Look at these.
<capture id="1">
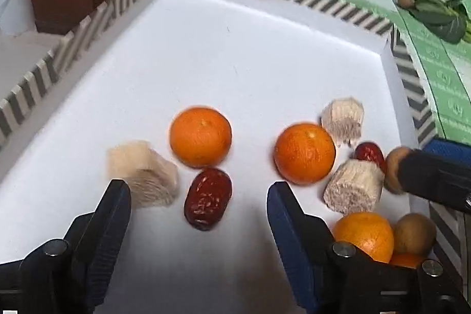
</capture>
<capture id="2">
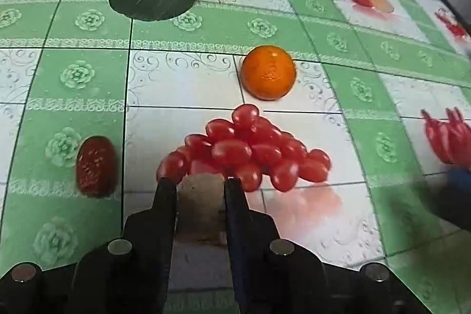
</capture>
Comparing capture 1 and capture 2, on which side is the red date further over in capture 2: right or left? left
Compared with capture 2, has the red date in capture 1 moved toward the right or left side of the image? right
